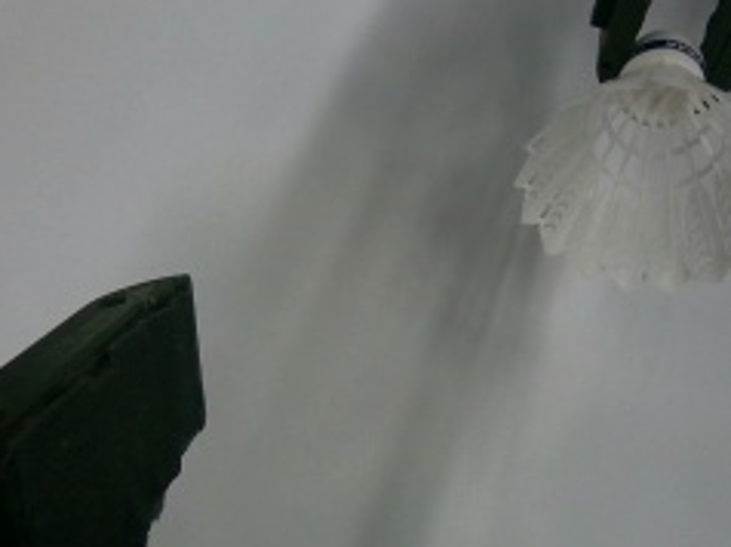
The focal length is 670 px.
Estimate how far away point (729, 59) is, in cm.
20.1
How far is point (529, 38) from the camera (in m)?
0.32
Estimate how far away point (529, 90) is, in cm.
30.6
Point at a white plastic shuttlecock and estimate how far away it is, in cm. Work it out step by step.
Position in the image: (649, 179)
Edges: (578, 101), (725, 271)
Size in pixels = sqrt((725 - 578)^2 + (271 - 101)^2) = 225 px
Physical size: about 6.1 cm
Distance = focal length * physical size / size in pixels = 670 * 6.1 / 225 = 18.2 cm
